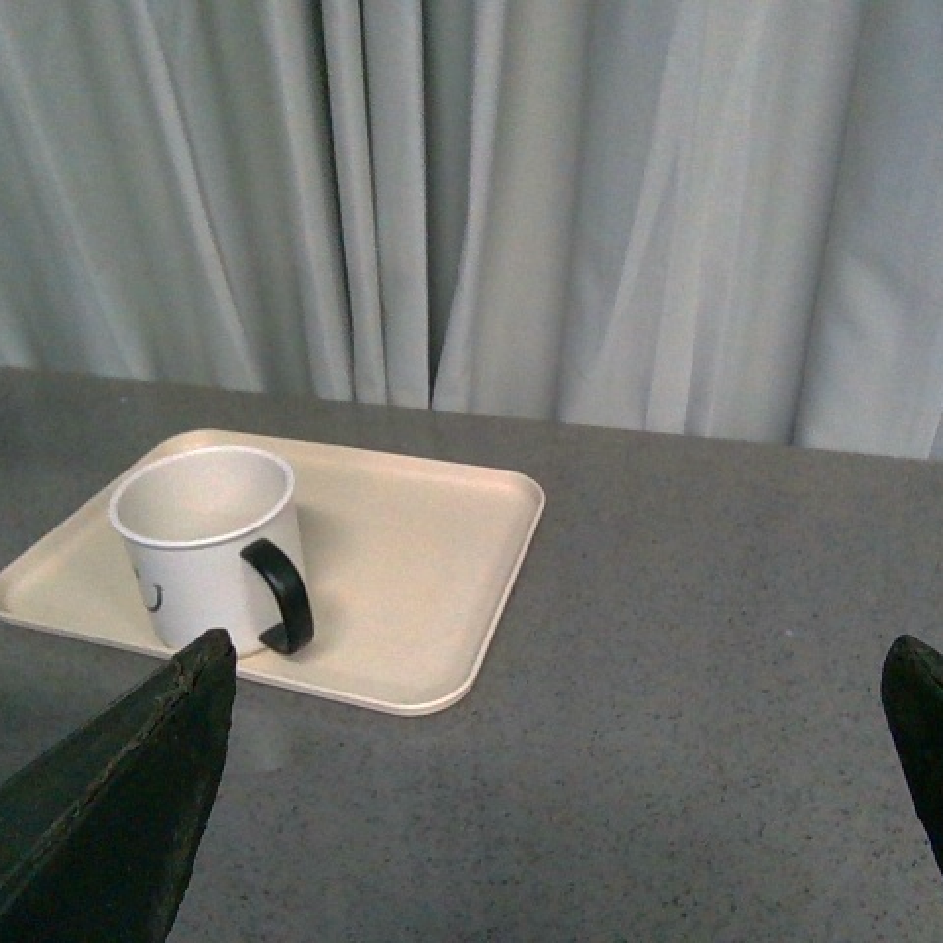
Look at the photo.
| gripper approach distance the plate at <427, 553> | 34.2 centimeters |
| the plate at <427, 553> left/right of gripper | left |
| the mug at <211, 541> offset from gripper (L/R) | 14.6 centimeters left |
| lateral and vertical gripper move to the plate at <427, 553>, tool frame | 5.4 centimeters left, then 22.6 centimeters down |
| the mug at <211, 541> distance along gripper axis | 23.6 centimeters |
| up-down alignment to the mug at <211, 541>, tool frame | 14.5 centimeters down |
